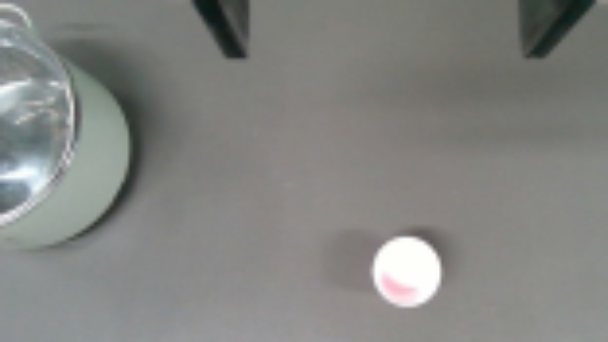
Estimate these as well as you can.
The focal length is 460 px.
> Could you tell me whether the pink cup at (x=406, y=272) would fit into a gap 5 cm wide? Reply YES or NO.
NO
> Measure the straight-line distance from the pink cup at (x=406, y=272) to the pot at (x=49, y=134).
~50.2 cm
